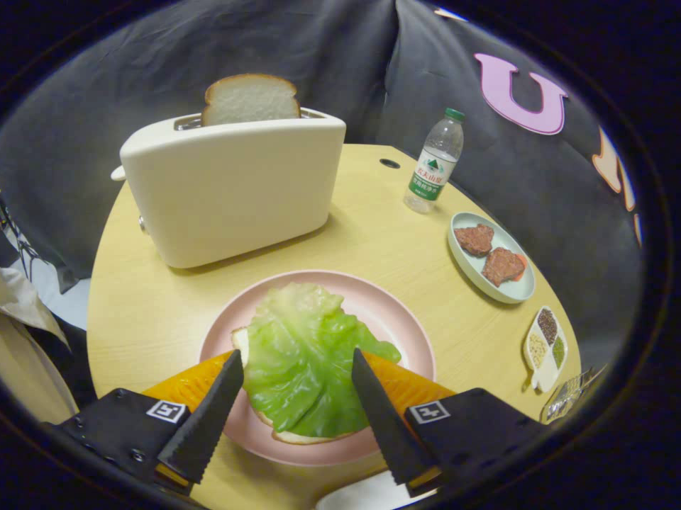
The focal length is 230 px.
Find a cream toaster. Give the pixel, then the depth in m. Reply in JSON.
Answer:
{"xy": [234, 188], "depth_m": 0.181}

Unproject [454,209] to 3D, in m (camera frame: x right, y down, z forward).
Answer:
(0.254, -0.116, 0.461)

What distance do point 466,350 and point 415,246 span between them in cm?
18.9

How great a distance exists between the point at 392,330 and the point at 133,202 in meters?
0.473

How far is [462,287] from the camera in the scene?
0.306m

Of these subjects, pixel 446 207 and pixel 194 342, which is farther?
pixel 446 207

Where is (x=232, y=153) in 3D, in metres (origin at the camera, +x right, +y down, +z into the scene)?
(-0.082, -0.094, 0.153)

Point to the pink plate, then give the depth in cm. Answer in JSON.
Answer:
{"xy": [394, 319], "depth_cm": 22.2}

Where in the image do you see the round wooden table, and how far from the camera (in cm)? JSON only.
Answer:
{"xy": [152, 304], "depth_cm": 19.2}

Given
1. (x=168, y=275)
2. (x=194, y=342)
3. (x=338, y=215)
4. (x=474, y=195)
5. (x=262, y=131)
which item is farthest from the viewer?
(x=474, y=195)

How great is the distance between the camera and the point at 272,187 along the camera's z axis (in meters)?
0.208

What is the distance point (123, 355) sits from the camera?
0.139 m

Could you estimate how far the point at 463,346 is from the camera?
243 mm

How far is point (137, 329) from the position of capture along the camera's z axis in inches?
6.54

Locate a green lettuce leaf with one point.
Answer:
[301,354]

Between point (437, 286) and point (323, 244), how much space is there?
17.2 cm

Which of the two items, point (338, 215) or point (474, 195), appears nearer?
point (338, 215)

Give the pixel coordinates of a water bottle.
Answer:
[435,163]

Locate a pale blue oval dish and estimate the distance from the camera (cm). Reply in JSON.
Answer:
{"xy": [463, 265], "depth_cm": 31.1}

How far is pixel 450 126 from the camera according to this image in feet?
0.918

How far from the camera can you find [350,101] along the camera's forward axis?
2.056 ft

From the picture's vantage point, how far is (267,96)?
0.521 ft

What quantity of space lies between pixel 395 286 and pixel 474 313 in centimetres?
12.9
